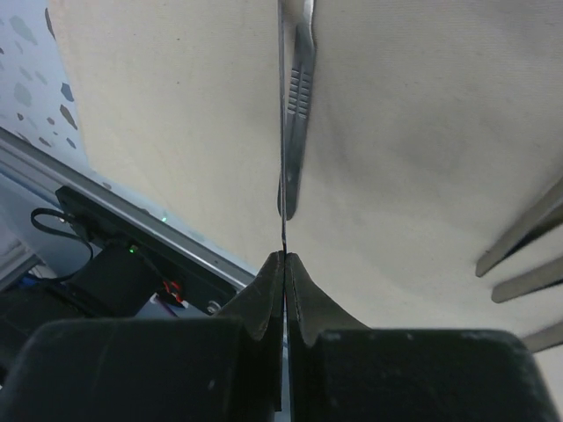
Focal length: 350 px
Can you estimate how far pixel (x=154, y=98) is from pixel (x=51, y=296), in inches? Round it. 7 in
Find the distance between pixel (x=129, y=169) and the camera. Measure in inches. Round it. Estimated at 10 in.
Pixel (x=522, y=149) and the thin scalpel @ (x=283, y=176): which is further from the camera? I'd go with the thin scalpel @ (x=283, y=176).
please estimate depth for pixel (x=214, y=192)
Measure in inches. Round it. Pixel (x=214, y=192) sits about 9 in away.
Do you think pixel (x=317, y=237) or pixel (x=51, y=296) is closer to the camera? Pixel (x=317, y=237) is the nearer one.
Tell me how much more distant pixel (x=256, y=269) is than pixel (x=154, y=98). Measure in inches. Round it. 3 in farther.
Length of the straight line joining the thin scalpel @ (x=283, y=176) and pixel (x=317, y=237), in inches? Round it. Straight line: 2 in.
